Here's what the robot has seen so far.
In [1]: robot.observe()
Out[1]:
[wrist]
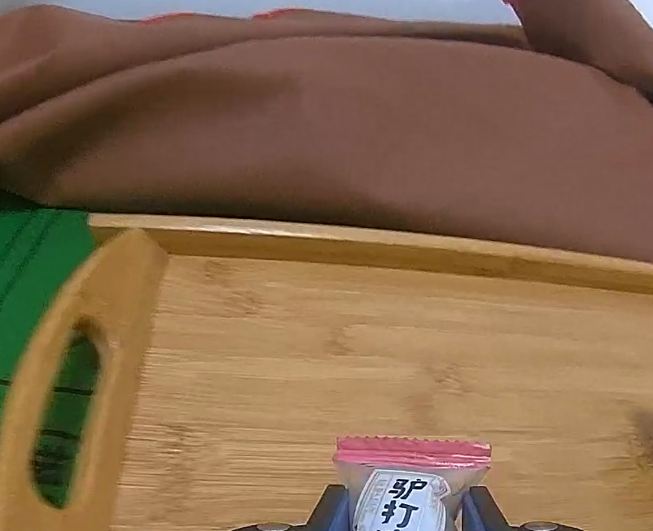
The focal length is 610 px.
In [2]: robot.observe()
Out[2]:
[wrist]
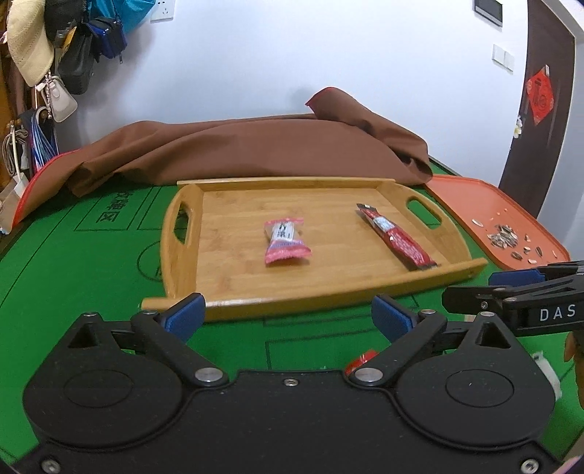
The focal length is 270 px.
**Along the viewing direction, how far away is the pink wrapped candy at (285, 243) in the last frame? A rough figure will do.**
11 inches

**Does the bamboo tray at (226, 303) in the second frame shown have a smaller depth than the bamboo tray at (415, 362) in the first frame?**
yes

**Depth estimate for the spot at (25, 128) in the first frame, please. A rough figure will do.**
12 inches

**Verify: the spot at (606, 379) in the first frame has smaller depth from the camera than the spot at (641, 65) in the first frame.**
yes

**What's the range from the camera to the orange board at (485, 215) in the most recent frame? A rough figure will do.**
17 inches

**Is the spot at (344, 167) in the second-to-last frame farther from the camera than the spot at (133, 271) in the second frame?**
yes

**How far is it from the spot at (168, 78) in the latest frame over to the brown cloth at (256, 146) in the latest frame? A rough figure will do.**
24 inches

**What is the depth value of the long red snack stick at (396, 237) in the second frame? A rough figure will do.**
12 inches

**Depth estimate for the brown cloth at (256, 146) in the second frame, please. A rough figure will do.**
18 inches

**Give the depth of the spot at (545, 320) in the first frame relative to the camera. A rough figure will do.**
12 inches

